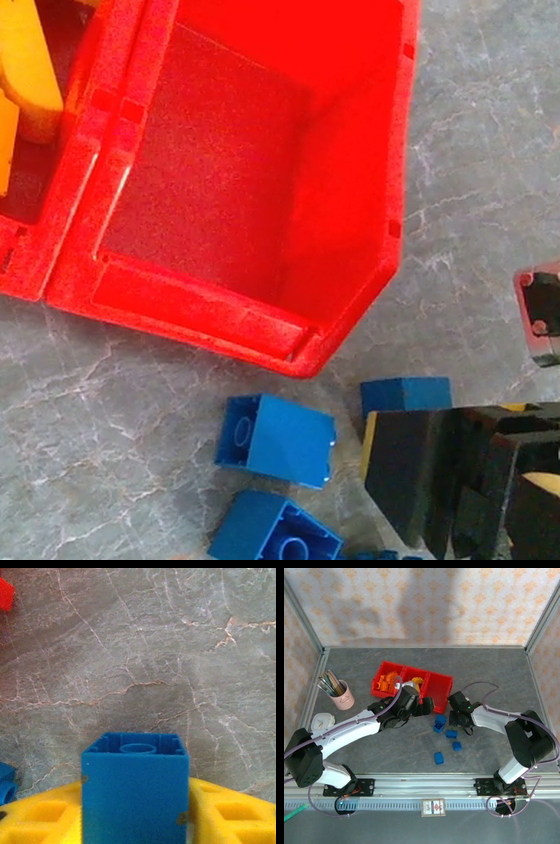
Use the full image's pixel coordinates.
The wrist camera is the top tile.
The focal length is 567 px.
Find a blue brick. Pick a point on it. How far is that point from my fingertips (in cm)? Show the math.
Where the fingertips would meet: pixel (227, 506), depth ~ 9.4 cm
Blue brick: pixel (407, 394), depth ~ 27.2 cm
Ahead = object depth - fingertip depth = 27.2 - 9.4 = 17.8 cm
Right of the fingertips ~ 8.9 cm
Down from the fingertips ~ 1.2 cm
Distance = sqrt(ahead**2 + right**2 + down**2) = sqrt(17.8**2 + 8.9**2 + 1.2**2) = 19.9 cm
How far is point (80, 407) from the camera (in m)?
0.235
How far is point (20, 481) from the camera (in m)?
0.219
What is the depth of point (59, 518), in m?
0.223
